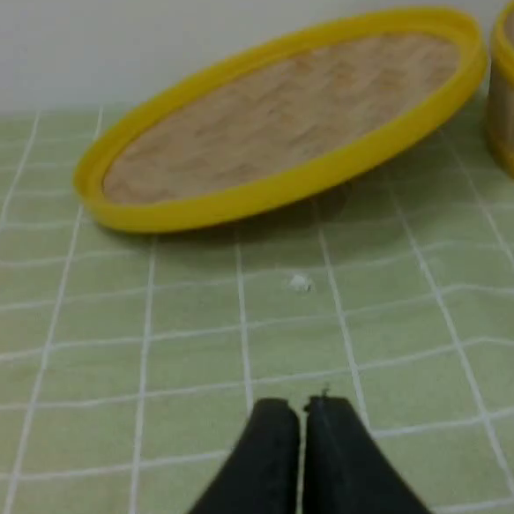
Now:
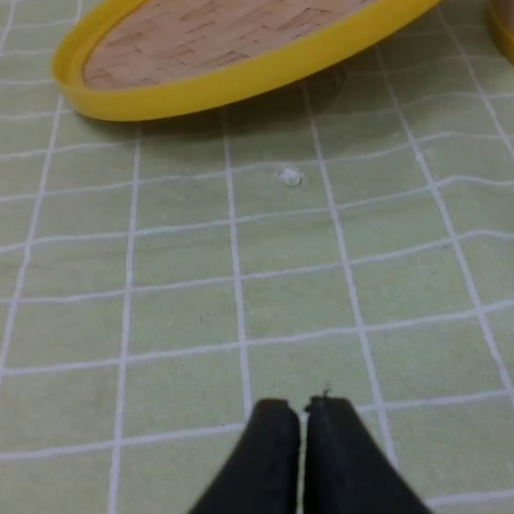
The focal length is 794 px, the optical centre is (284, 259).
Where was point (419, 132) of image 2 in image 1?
[422, 241]
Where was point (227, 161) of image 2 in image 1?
[238, 268]
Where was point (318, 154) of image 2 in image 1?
[326, 261]
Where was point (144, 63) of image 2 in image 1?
[160, 176]
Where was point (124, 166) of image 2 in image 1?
[140, 272]
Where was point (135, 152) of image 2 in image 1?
[150, 260]
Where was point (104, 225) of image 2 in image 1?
[120, 331]
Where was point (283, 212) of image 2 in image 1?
[292, 319]
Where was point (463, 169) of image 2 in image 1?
[465, 278]
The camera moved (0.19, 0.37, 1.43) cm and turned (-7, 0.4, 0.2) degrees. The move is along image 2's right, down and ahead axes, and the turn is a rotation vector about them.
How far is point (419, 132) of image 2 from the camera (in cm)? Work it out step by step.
Match in image 1: (422, 241)
Lens distortion: small
Without the rotation = (422, 241) rotated by (7, -0.4, -0.2) degrees = (417, 143)
Parallax in y = 143 − 132 = 11 px
Pixels from centre = 143 − 259 = -116 px
Depth = (focal length × move down − pixels from centre × move ahead) ÷ parallax = (794 × 0.37 − (-116) × 1.43) ÷ 11 = (293.78 − (-165.88)) ÷ 11 = 459.66 ÷ 11 = 41.8 cm
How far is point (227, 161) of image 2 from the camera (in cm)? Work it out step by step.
Match in image 1: (238, 268)
Lens distortion: small
Without the rotation = (238, 268) rotated by (7, -0.4, -0.2) degrees = (232, 171)
Parallax in y = 171 − 161 = 10 px
Pixels from centre = 171 − 259 = -88 px
Depth = (focal length × move down − pixels from centre × move ahead) ÷ parallax = (794 × 0.37 − (-88) × 1.43) ÷ 10 = (293.78 − (-125.84)) ÷ 10 = 419.62 ÷ 10 = 42.0 cm
